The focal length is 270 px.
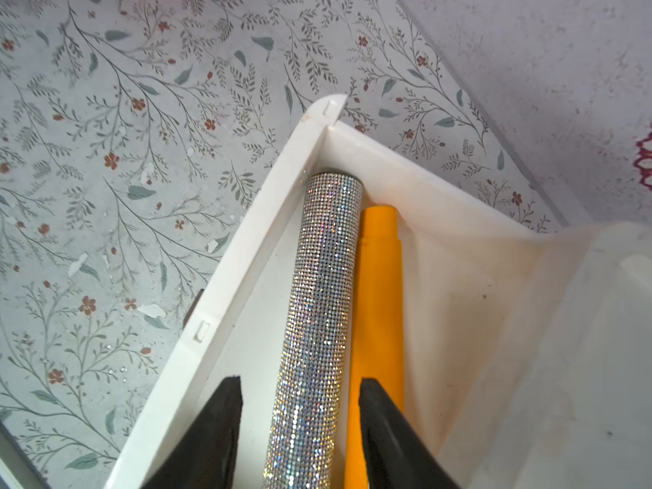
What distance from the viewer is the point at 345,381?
17.8 cm

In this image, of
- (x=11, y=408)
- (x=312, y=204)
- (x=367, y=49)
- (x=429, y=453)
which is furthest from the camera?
(x=367, y=49)

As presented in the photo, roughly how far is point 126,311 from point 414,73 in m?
0.501

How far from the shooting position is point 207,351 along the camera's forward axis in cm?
12.4

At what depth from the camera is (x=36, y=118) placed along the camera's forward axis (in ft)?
0.976

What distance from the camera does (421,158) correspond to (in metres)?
0.414

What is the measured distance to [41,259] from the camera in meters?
0.288

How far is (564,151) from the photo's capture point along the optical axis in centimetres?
42.6

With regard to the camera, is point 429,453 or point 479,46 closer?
point 429,453

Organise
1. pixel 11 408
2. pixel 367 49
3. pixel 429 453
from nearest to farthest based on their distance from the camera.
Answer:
pixel 429 453 → pixel 11 408 → pixel 367 49

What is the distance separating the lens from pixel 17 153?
290mm

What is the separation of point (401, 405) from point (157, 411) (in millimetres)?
138

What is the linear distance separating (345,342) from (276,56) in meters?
0.376

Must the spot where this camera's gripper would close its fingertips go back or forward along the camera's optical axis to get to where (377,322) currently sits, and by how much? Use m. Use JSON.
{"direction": "forward", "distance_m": 0.083}

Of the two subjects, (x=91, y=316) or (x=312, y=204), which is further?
(x=91, y=316)

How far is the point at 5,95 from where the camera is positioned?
0.291m

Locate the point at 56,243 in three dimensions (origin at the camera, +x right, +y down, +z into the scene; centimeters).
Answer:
(-32.0, -0.1, 29.3)

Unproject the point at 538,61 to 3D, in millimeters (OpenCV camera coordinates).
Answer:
(271, -220, 378)

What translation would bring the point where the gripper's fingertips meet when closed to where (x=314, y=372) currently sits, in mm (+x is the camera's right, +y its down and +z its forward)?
(2, 18, 59)

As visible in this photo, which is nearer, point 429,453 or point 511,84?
point 429,453

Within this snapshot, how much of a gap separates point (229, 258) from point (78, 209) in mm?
309

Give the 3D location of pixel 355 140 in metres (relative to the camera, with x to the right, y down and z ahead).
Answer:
(0.016, -0.055, 0.158)

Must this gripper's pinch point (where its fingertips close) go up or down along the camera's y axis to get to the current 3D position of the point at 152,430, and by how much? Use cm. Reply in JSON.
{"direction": "down", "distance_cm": 2.5}

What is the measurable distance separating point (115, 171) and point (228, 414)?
0.356m

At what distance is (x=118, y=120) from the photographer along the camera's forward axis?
32.0 cm

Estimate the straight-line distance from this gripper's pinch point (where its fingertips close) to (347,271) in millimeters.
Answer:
86

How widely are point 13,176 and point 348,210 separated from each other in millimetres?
404
